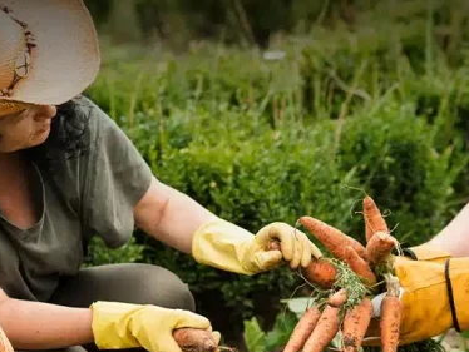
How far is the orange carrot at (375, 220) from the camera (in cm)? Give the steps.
Opposite edges: (366, 195), (377, 233)
Physical size ~ 8.7 cm
Size in the image = sqrt((377 - 366)**2 + (233 - 195)**2) = 40 px
Focal length ~ 1330 px
Depth = focal length * physical size / size in the image = 1330 * 8.7 / 40 = 289.3 cm
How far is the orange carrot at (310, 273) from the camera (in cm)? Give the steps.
Opposite edges: (268, 246), (336, 280)
Physical size ~ 16.5 cm
Size in the image = sqrt((336 - 268)**2 + (280 - 246)**2) = 76 px
Depth = focal length * physical size / size in the image = 1330 * 16.5 / 76 = 288.8 cm
